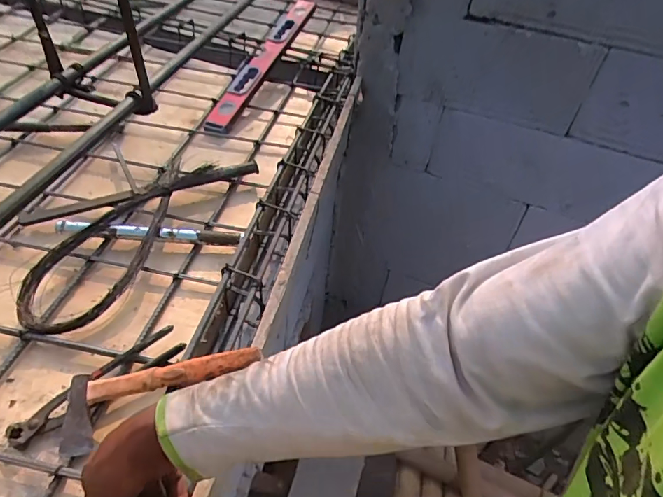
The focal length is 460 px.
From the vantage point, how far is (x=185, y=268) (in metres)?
0.77

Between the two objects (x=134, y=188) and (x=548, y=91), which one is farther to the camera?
(x=548, y=91)

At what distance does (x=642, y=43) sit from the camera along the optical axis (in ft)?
3.24

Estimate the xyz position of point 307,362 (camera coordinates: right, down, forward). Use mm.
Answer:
(-18, 82, 331)

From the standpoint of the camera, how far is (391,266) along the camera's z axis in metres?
1.58

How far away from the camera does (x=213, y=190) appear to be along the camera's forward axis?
94.0 centimetres

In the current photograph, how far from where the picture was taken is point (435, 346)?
297 mm

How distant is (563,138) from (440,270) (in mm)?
549

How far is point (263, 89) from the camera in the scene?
4.208 ft

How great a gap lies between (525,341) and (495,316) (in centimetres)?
2.2

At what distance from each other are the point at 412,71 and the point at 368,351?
106.6 cm

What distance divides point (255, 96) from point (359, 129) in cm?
29.5

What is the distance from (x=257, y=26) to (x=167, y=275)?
111.0cm

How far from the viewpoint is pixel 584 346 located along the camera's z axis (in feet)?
0.80

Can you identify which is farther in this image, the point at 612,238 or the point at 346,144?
the point at 346,144

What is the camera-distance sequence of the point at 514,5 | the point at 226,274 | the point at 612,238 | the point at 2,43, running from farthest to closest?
the point at 2,43
the point at 514,5
the point at 226,274
the point at 612,238

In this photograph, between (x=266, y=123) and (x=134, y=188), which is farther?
(x=266, y=123)

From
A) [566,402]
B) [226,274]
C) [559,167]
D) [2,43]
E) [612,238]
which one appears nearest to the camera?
[612,238]

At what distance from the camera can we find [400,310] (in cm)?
31.8

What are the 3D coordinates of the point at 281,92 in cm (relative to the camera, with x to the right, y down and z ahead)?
(-14.3, -44.3, 130.5)

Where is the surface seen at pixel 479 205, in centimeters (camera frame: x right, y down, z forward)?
(42.0, -12.3, 132.8)

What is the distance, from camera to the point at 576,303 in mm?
240

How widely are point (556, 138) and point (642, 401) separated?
1.08m
